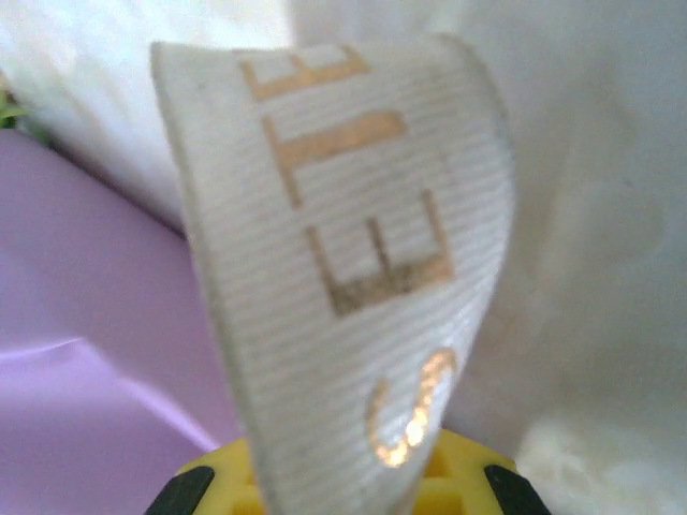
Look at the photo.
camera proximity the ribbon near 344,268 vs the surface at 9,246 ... The ribbon near 344,268.
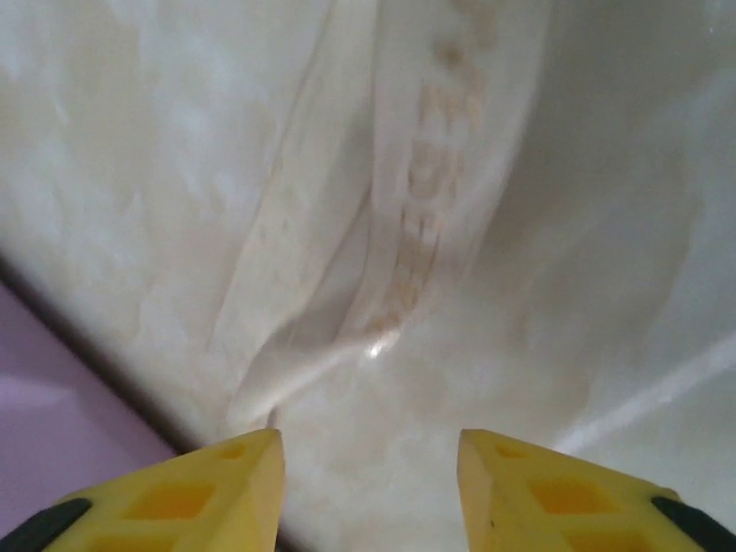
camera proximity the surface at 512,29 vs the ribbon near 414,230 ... The surface at 512,29.
